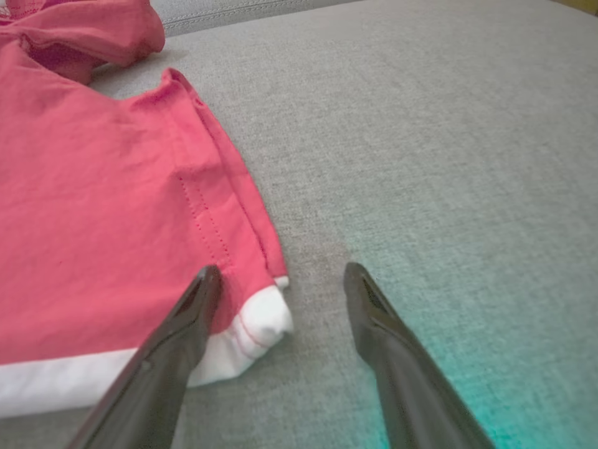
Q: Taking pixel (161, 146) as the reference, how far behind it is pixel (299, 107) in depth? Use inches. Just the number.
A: 1.1
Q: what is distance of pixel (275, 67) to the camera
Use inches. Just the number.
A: 7.6
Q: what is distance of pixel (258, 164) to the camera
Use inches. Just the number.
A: 5.4
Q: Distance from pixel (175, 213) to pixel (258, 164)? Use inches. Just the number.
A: 1.7
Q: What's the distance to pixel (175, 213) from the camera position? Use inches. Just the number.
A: 4.5
